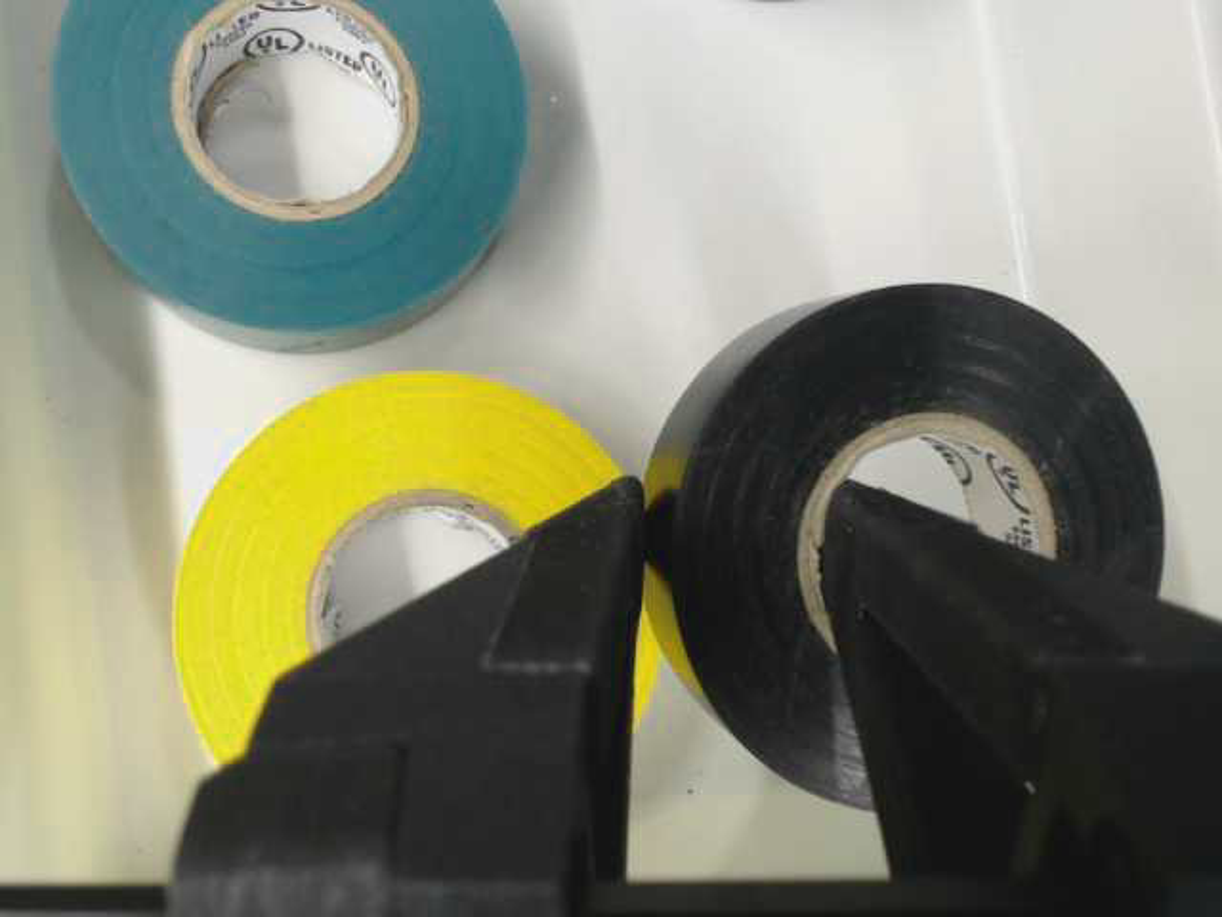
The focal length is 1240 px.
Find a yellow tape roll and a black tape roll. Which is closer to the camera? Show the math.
Yellow tape roll: pixel (388, 438), depth: about 19.2 cm
Black tape roll: pixel (957, 367), depth: about 15.6 cm
Comparison: 15.6 < 19.2
Closer to the camera: black tape roll
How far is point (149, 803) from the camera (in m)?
0.196
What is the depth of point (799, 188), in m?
0.235
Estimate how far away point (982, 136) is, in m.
0.245
